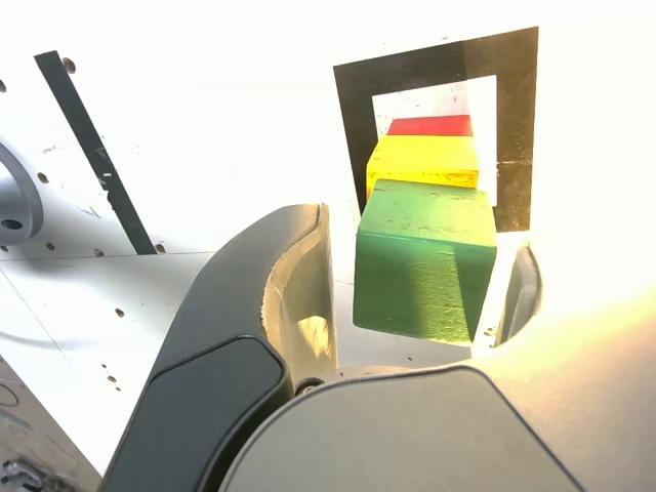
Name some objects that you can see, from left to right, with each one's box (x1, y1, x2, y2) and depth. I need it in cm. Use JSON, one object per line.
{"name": "yellow block", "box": [367, 135, 479, 198], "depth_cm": 14.7}
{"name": "red block", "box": [387, 115, 473, 136], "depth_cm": 19.1}

